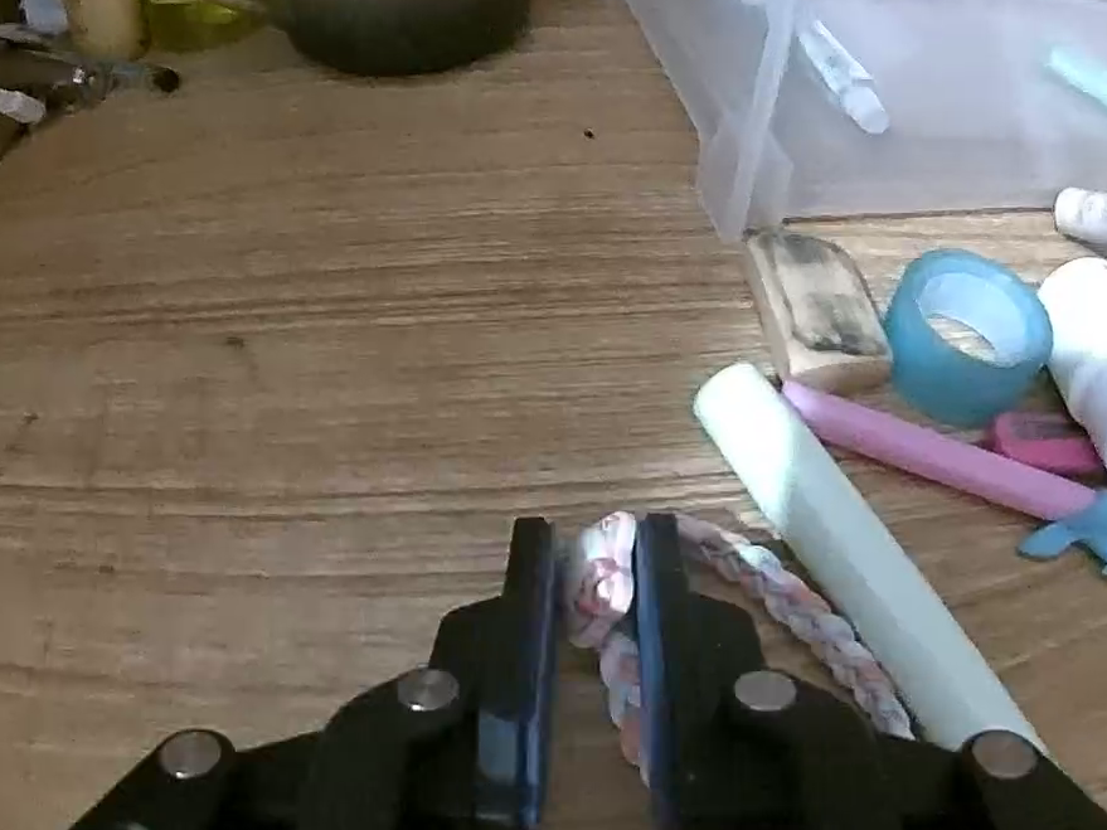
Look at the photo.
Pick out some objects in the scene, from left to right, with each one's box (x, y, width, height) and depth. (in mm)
1. pink rope bundle: [563, 511, 349, 257], 118 mm
2. wooden block: [744, 230, 148, 163], 159 mm
3. blue tape roll: [884, 249, 169, 178], 152 mm

